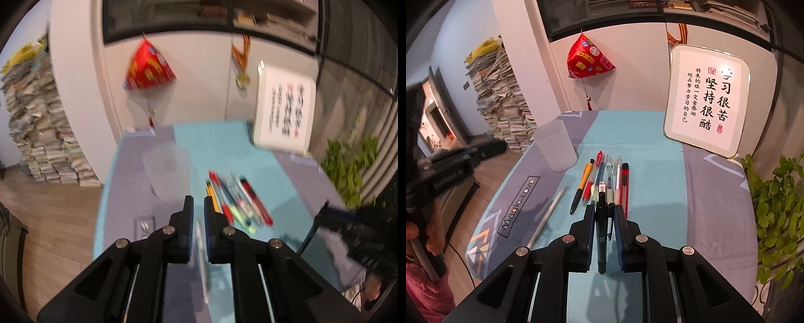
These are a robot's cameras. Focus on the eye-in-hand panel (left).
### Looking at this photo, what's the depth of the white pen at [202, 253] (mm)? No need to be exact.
217 millimeters

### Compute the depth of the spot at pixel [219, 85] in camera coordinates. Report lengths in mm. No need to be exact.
609 millimeters

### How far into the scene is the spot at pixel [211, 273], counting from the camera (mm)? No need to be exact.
192 millimeters

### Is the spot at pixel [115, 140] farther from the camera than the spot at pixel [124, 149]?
yes

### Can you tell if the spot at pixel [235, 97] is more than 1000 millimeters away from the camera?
no

